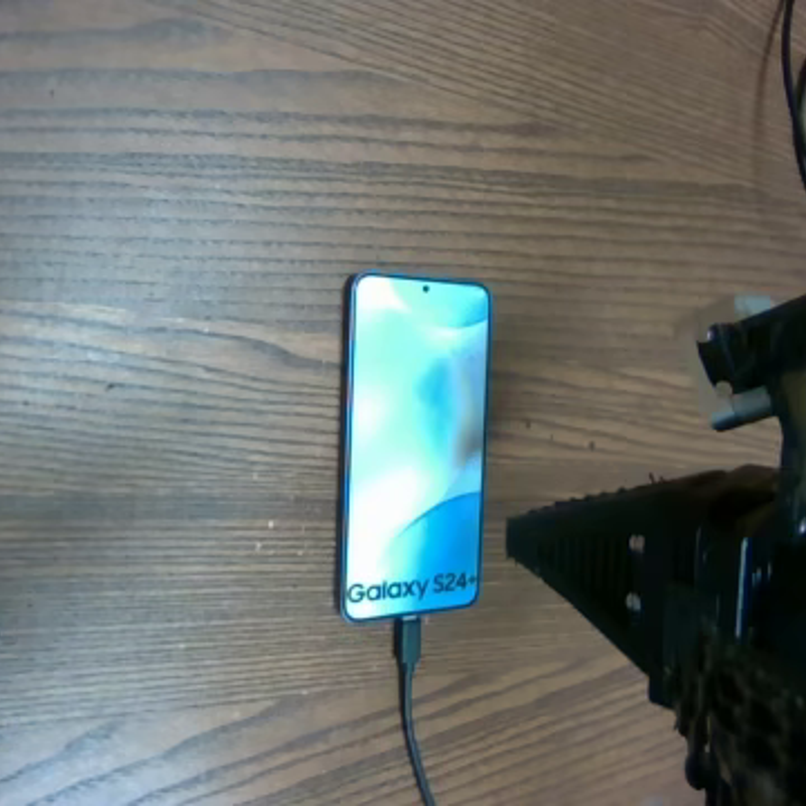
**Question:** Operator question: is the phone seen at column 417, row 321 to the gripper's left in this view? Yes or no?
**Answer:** No.

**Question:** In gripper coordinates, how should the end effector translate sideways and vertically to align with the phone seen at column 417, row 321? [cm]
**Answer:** Right by 3.5 centimeters, down by 4.1 centimeters.

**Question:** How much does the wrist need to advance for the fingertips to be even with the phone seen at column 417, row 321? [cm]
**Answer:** Approx. 24.8 centimeters.

